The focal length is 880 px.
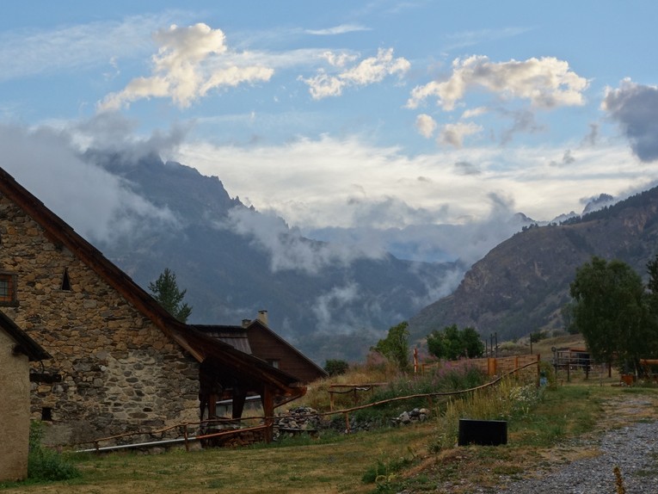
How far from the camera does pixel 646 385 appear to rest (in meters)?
36.9

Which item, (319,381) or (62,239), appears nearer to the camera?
(62,239)

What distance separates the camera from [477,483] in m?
13.9

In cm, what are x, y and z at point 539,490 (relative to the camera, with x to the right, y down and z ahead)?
(319, 368, 1333)

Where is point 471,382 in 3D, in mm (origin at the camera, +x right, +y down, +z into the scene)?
(4958, 4705, 30535)

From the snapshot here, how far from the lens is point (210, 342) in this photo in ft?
82.5

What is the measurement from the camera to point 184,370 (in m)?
25.0

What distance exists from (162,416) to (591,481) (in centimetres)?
1413

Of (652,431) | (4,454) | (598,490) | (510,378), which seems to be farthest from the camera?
(510,378)

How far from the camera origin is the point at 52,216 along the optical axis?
80.2 feet

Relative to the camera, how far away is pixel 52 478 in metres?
17.2

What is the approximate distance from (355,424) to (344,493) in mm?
15127

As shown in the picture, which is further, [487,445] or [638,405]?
[638,405]

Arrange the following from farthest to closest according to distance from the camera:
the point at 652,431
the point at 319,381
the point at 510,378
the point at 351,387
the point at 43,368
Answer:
the point at 319,381 → the point at 351,387 → the point at 510,378 → the point at 43,368 → the point at 652,431

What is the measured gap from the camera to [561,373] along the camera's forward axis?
185ft

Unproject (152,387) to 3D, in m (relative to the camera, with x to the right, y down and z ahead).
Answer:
(-4.97, 3.96, 24.79)

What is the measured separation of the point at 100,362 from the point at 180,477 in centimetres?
766

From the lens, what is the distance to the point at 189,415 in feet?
81.8

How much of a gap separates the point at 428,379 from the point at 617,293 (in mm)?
46630

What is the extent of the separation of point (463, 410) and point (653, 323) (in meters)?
54.1

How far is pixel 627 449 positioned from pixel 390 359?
28.7 m

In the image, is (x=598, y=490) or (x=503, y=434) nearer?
(x=598, y=490)

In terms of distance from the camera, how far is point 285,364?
71134 mm
